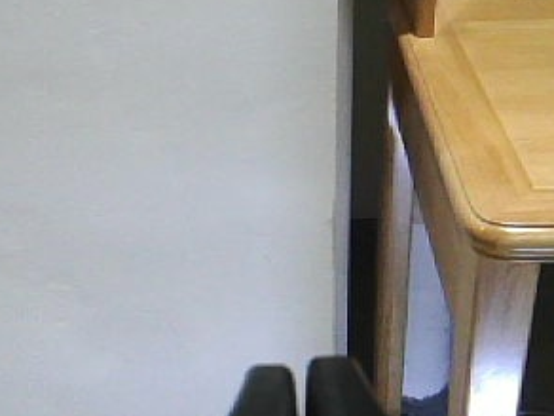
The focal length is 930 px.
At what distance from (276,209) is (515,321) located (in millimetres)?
319

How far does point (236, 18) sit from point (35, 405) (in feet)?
1.51

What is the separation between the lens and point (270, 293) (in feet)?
2.96

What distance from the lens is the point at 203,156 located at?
32.53 inches

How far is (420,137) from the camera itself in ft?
2.26

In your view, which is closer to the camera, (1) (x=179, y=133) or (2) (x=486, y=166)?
(2) (x=486, y=166)

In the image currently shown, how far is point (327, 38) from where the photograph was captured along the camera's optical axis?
769 mm

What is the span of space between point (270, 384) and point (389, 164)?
875 mm

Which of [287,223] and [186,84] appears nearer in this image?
[186,84]

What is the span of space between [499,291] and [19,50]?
441 mm

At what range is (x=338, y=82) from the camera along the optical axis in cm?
78.4

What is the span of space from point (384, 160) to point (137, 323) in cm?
30.5

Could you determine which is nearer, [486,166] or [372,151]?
[486,166]

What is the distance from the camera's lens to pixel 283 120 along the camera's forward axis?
2.648 feet

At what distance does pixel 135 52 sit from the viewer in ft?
2.55

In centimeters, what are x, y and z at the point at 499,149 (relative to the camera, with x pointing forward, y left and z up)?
(60.1, -14.3, 3.7)

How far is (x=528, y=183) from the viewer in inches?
22.21

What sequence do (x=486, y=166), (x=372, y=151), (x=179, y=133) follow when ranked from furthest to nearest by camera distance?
(x=372, y=151) → (x=179, y=133) → (x=486, y=166)

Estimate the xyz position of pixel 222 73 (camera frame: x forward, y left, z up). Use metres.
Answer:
(0.785, 0.045, 0.112)

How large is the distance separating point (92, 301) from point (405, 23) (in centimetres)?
39.0

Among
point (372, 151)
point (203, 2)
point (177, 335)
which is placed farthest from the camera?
point (372, 151)

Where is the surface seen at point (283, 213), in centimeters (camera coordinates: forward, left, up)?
(85.5, -0.7, -0.6)

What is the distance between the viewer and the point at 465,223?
0.54 meters
